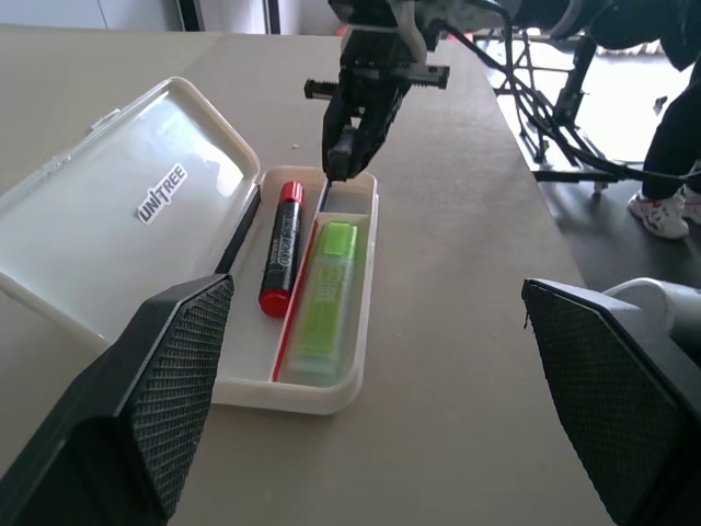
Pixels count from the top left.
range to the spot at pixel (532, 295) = 9.9 centimeters.
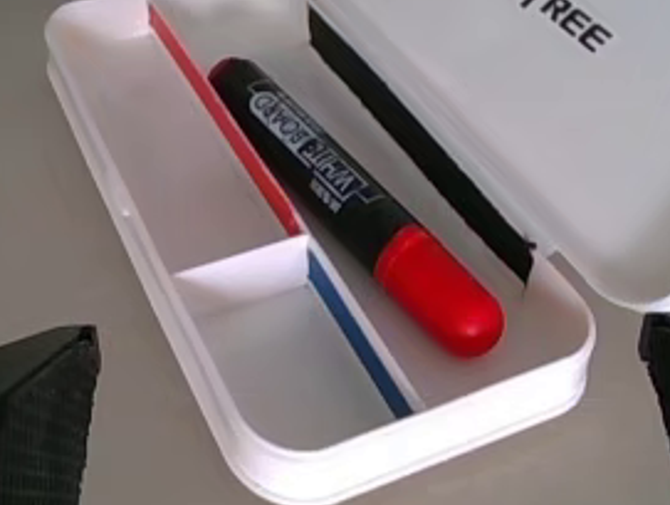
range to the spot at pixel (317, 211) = 25.5 centimeters.
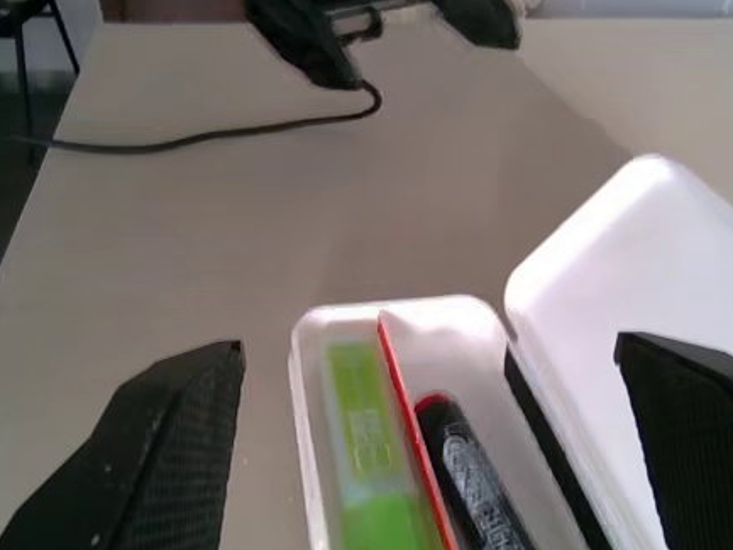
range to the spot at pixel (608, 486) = 20.6 centimeters.
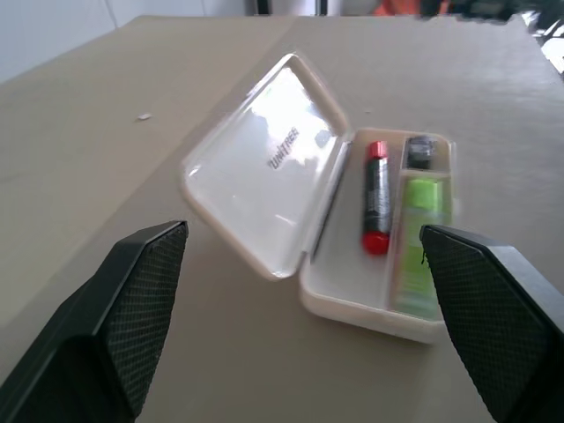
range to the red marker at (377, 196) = 23.5 centimeters.
